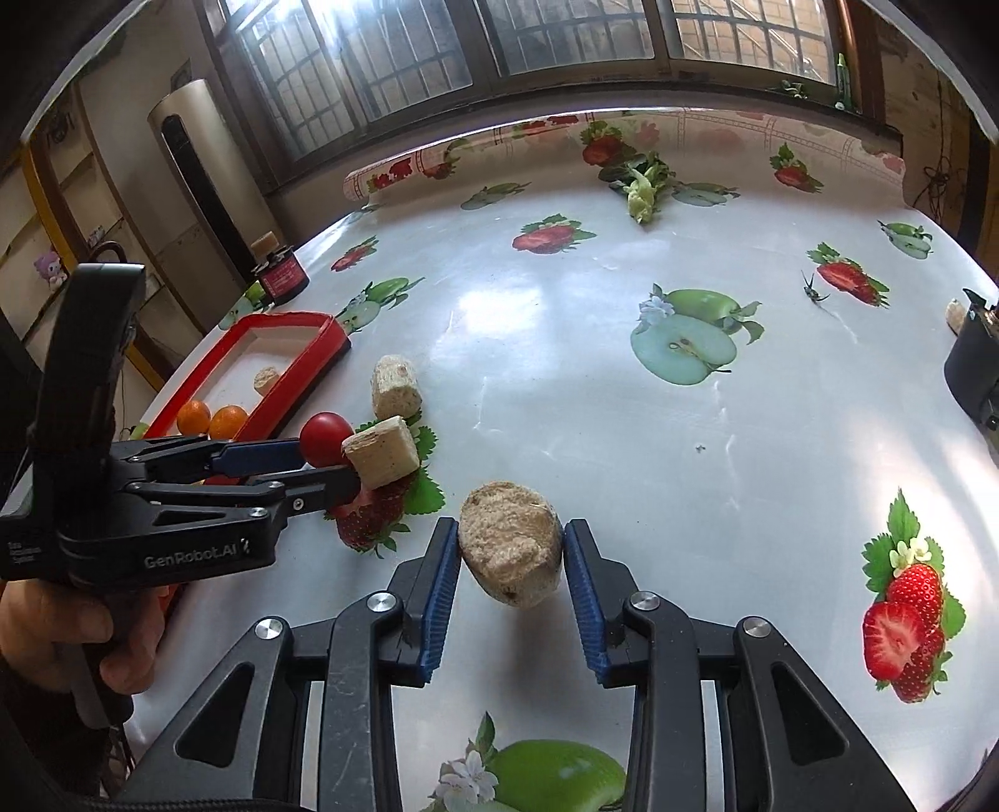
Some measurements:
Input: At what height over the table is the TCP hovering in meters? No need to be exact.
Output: I'd estimate 0.02 meters.
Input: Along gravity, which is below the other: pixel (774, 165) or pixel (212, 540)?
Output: Pixel (774, 165) is lower.
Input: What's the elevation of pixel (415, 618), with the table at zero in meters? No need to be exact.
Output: It's 0.07 meters up.
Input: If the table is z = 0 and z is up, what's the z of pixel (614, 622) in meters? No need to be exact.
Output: It's 0.06 meters up.
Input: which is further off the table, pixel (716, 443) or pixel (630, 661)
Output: Pixel (630, 661) is higher.
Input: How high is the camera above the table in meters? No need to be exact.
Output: It's 0.14 meters up.
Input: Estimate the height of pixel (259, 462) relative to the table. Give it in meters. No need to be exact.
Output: It's 0.03 meters up.
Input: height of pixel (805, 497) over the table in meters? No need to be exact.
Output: It's 0.00 meters up.
